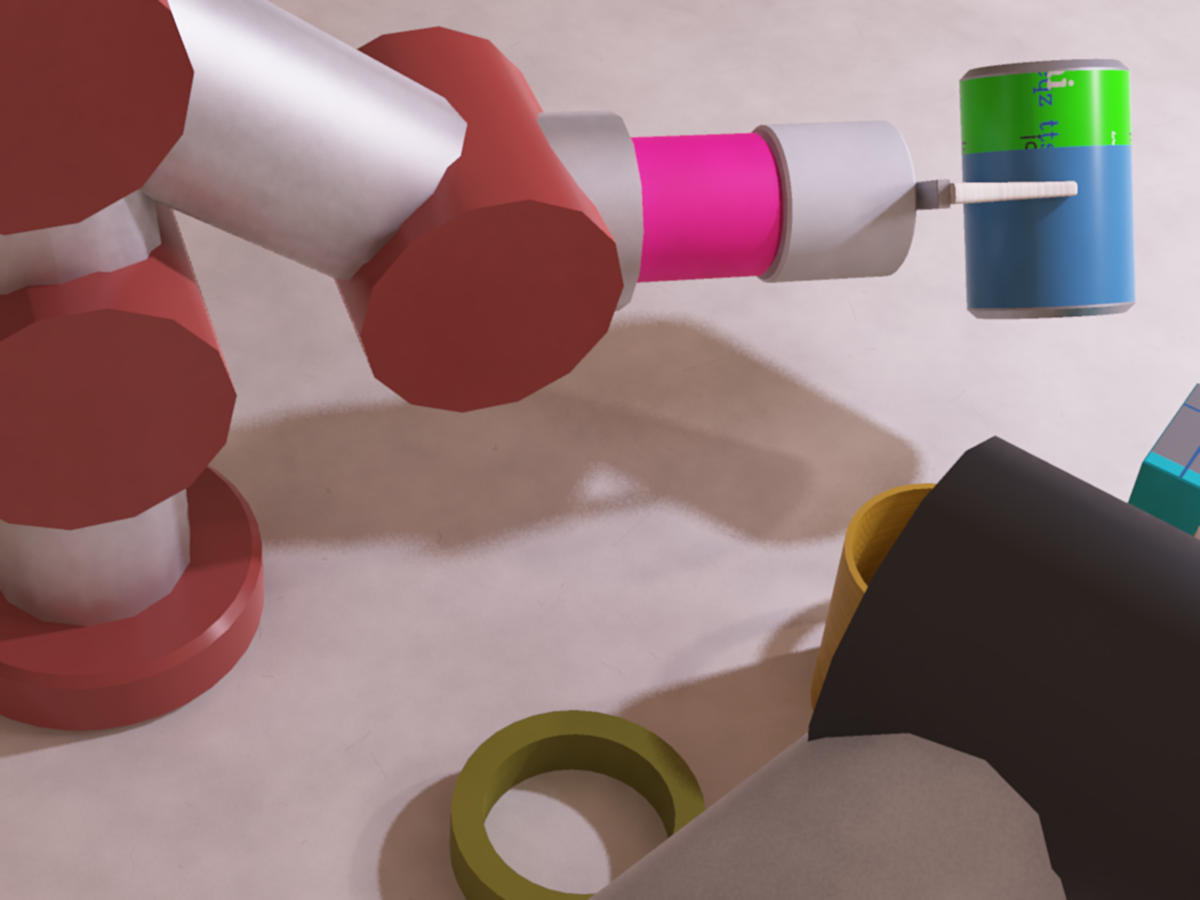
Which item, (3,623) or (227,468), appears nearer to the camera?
(3,623)

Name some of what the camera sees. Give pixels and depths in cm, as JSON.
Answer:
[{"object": "can", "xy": [1049, 145], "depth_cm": 92.6}]

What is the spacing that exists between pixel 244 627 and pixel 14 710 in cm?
9.9

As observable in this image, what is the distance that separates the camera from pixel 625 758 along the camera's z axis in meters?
0.883

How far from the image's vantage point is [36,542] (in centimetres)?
85.3

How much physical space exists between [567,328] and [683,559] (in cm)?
15.6

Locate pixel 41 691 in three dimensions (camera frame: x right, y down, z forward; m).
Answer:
(-0.224, 0.097, 0.871)

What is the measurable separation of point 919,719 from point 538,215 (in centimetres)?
45.7

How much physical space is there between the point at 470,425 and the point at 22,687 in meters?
0.259

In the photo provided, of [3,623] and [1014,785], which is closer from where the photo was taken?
[1014,785]

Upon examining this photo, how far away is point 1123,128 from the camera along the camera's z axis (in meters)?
0.939

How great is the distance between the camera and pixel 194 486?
946 millimetres

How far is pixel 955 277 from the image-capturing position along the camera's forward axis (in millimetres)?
1140

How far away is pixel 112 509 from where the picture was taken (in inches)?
32.28

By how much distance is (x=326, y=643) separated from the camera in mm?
935

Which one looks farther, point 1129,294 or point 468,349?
point 1129,294

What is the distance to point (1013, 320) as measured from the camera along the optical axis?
1119 mm

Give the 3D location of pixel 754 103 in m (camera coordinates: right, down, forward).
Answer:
(0.088, -0.197, 1.236)
